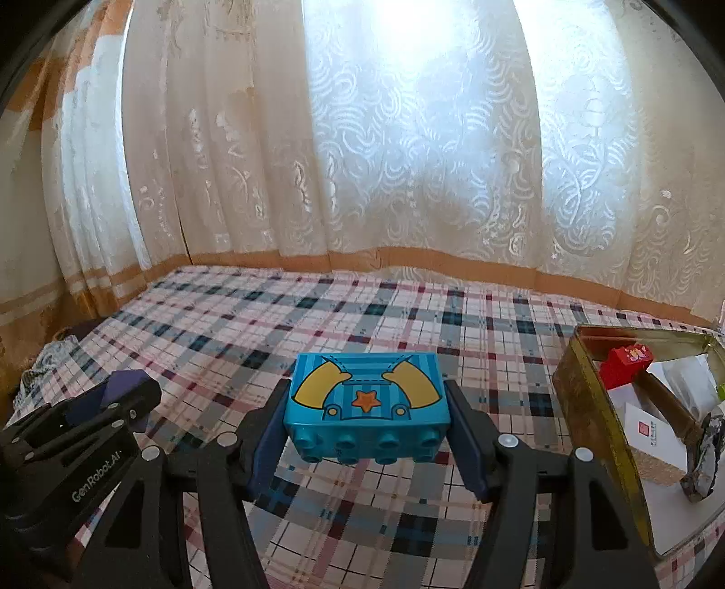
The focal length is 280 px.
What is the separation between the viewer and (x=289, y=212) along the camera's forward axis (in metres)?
0.361

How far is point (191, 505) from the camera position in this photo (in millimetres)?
120

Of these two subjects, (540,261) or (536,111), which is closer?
(536,111)

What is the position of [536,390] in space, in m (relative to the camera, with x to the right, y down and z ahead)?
(0.143, 0.065, 0.195)

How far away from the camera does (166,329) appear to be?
29.3 centimetres

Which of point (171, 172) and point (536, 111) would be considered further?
point (171, 172)

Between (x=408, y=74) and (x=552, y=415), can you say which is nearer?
(x=552, y=415)

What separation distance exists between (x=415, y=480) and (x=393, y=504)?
0.069 feet

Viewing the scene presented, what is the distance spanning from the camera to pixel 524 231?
0.945 ft

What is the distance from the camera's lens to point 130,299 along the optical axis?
20.36 inches

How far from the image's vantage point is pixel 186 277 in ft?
1.417

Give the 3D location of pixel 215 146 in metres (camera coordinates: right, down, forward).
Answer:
(-0.231, -0.255, 0.326)

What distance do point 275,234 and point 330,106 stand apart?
8.02 inches

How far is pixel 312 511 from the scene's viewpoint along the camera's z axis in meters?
0.128

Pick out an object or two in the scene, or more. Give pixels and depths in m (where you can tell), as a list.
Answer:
- blue block (368, 407): 0.100 m
- checked bedcover (362, 317): 0.298 m
- open gold tin (589, 407): 0.134 m
- red block (625, 364)

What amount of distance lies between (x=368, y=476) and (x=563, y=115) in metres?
0.391

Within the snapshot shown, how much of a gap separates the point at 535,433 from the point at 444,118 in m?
0.329

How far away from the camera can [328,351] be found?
25.3 cm
